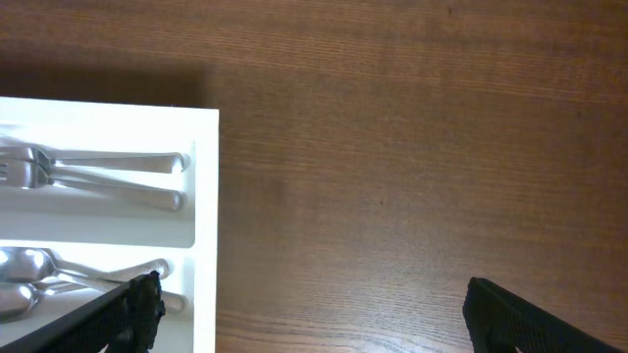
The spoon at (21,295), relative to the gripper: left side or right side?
Left

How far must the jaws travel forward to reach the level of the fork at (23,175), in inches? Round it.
8 in

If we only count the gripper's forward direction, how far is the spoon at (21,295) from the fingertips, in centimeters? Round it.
15 cm

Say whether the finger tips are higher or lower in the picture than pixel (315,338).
Higher

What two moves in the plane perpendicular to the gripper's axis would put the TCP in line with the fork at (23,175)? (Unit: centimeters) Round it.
Left 27 cm and down 5 cm

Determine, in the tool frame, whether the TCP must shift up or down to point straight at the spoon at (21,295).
Down

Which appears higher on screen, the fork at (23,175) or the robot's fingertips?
The fork at (23,175)

